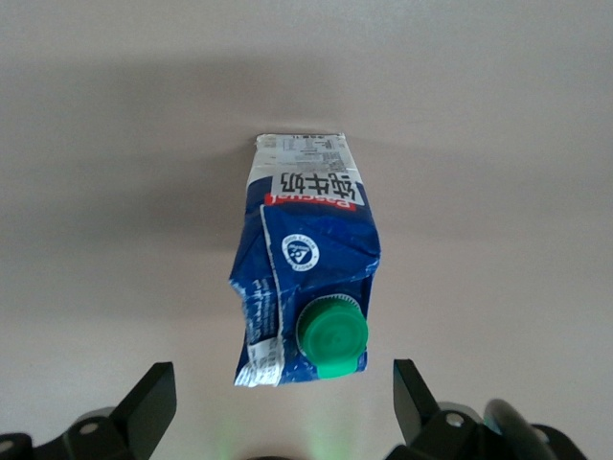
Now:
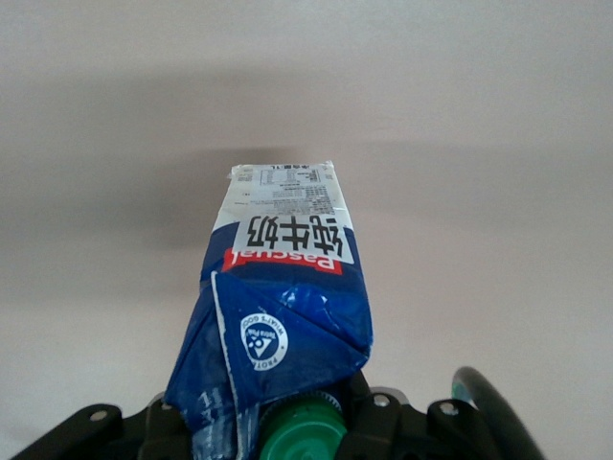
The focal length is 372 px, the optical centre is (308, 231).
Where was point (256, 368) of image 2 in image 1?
moved
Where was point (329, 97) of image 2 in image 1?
[355, 82]
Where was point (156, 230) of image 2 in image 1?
[144, 239]
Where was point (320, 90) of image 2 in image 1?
[344, 74]
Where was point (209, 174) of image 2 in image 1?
[207, 174]
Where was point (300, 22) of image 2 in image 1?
out of view
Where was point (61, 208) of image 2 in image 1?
[30, 212]
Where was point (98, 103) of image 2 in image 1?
[71, 85]
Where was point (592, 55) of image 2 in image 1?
out of view
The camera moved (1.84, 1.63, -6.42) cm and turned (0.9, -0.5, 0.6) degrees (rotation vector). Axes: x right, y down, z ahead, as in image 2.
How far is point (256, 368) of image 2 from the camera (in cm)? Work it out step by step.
Match in image 1: it moved, so can't triangulate
Depth ≈ 10.9 cm
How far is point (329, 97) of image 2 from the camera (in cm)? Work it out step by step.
Match in image 1: (355, 82)
Lens distortion: small
Without the rotation = (355, 82) rotated by (-0.9, 0.5, -0.6) degrees = (356, 88)
Parallax in x = 356 - 329 = 27 px
Pixels from centre = 356 - 308 = 48 px
Depth = (focal length · move right - pixels from centre · move ahead) / parallax = (372 · 1.84 - 48 · (-6.42)) / 27 = (684.48 - (-308.16)) / 27 = 992.64 / 27 = 36.8 cm
